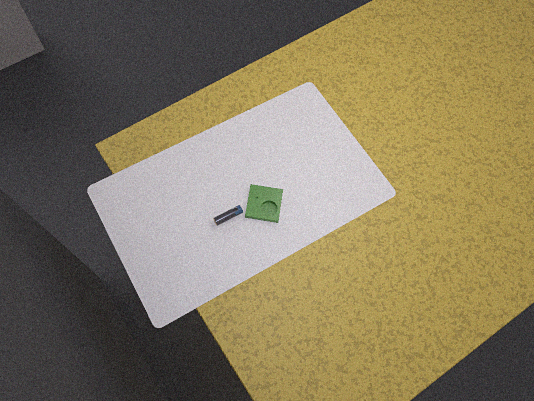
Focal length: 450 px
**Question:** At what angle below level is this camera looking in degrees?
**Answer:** about 66 degrees

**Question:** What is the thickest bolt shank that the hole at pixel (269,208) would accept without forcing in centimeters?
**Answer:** about 4.0 centimeters

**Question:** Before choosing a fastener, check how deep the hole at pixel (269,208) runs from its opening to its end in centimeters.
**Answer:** about 1.1 centimeters

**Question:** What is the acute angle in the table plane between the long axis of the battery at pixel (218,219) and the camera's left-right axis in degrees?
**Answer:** about 31 degrees

